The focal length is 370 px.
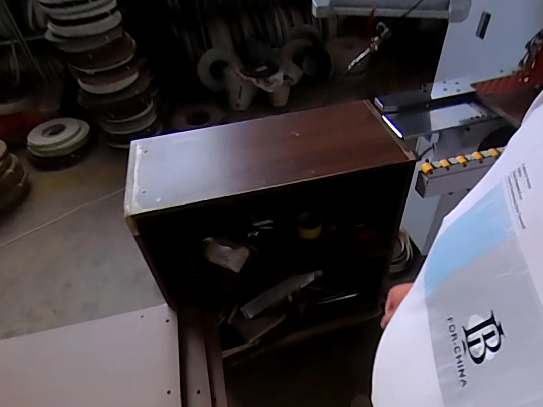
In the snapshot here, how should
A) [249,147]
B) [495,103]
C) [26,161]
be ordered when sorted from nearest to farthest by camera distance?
[249,147], [495,103], [26,161]

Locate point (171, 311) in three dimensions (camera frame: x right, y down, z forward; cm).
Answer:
(-31.7, 34.3, 118.1)

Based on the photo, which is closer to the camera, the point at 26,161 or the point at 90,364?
the point at 90,364

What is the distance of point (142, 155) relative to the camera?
1.096 m

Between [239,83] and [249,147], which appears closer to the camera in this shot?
[249,147]

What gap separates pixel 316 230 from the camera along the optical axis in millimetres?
1417

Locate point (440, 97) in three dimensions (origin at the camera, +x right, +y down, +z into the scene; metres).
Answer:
(0.602, -0.380, 1.325)

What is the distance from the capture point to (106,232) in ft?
6.455

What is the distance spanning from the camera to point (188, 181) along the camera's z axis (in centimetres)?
102.1

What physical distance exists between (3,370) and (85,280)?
0.825 m

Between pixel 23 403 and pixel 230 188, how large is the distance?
2.684 feet

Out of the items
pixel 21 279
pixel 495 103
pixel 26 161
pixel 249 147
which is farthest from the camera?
pixel 26 161

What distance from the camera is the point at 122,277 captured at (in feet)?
6.333

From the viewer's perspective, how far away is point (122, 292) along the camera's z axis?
1902 millimetres

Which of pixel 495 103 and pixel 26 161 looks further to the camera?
pixel 26 161

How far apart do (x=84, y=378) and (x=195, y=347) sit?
316 mm

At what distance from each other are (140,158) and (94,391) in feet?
2.184

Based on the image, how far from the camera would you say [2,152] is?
6.741ft

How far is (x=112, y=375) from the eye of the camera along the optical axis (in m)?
1.048

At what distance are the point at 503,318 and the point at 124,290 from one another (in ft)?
6.353

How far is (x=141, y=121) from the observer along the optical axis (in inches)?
91.24

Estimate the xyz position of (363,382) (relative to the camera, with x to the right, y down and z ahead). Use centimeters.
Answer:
(35.6, 68.9, 143.2)

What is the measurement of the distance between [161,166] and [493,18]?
1.726 m
